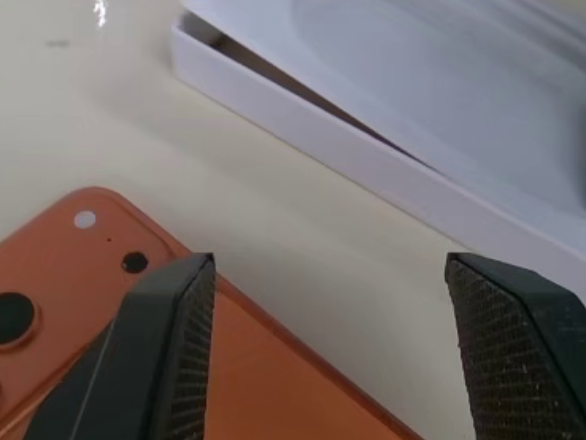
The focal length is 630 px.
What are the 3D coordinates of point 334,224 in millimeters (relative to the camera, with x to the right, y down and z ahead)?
(12, 1, 178)

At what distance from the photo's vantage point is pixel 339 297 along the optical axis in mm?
162

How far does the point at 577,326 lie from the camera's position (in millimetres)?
73

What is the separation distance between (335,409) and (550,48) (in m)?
0.154

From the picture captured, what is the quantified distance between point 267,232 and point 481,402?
0.314ft

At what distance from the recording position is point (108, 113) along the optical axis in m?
0.196

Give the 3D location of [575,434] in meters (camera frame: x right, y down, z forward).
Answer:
(0.028, 0.021, 0.062)

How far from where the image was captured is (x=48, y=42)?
214mm

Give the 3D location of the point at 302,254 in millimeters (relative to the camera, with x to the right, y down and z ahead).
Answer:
(2, 9, 171)

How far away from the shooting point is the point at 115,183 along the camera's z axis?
180mm

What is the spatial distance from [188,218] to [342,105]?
0.180 ft

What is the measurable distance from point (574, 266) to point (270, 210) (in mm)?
81

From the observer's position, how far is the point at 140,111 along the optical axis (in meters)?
0.198

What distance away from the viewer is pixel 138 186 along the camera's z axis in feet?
0.591

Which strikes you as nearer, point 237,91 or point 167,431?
point 167,431

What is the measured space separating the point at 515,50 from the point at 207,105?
107 millimetres

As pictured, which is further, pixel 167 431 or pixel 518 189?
pixel 518 189

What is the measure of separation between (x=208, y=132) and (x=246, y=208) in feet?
0.105

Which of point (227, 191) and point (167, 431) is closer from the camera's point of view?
point (167, 431)

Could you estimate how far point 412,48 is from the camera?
213mm

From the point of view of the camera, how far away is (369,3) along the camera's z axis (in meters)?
0.222
